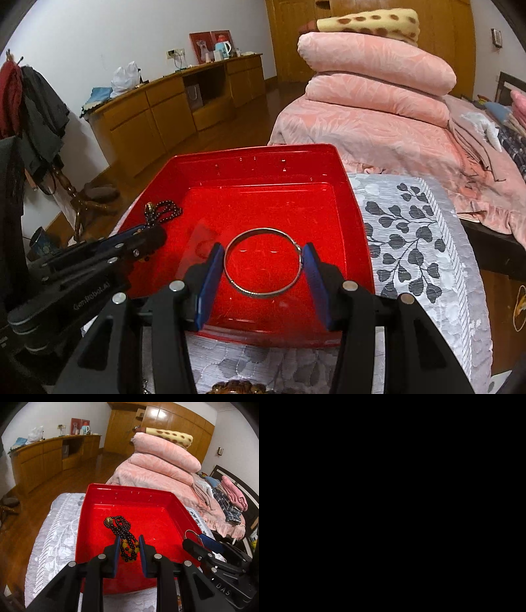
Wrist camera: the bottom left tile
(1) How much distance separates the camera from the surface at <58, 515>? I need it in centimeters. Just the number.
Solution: 20.4
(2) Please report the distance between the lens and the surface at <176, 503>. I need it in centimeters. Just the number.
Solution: 27.5
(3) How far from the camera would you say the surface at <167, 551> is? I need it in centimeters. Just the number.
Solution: 21.0
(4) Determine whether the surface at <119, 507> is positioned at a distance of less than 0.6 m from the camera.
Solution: Yes.
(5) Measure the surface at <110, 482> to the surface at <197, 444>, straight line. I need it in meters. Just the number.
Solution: 3.272
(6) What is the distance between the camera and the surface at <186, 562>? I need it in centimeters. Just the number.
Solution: 6.5
